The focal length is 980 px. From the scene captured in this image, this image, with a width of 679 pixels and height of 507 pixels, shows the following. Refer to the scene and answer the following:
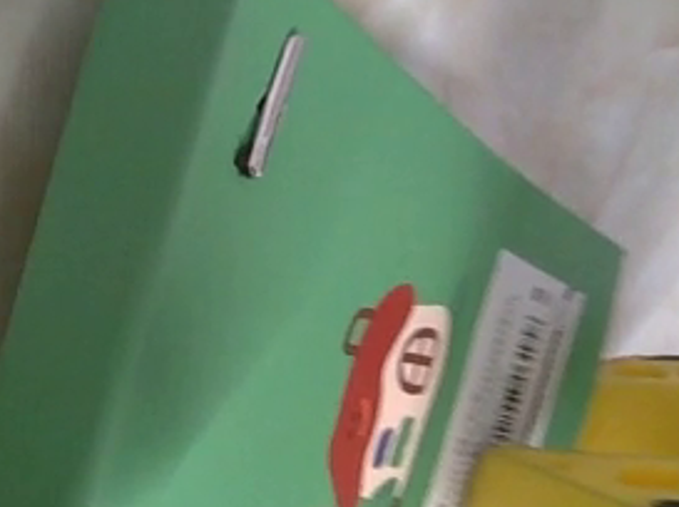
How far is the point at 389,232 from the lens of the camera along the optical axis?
0.426 feet

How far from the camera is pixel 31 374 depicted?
95 millimetres

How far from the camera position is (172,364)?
0.319 feet

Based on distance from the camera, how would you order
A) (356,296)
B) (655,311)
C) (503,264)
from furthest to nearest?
1. (655,311)
2. (503,264)
3. (356,296)

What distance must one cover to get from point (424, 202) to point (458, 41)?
45 mm

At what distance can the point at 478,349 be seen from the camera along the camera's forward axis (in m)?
0.164

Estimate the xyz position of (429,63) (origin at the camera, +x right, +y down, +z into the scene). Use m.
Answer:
(0.014, -0.031, 0.165)

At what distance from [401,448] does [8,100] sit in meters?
0.079

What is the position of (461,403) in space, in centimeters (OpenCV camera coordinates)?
(1.9, 2.4, 16.3)

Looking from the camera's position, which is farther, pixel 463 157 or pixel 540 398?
pixel 540 398

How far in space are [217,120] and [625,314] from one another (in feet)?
0.633

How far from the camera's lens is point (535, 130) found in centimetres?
20.0

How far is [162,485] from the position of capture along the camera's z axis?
101 mm

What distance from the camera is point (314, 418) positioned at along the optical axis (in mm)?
125

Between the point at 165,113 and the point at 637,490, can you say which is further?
the point at 637,490

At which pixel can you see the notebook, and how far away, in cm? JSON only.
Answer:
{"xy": [267, 386], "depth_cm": 11.3}

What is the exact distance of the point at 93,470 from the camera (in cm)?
9.1
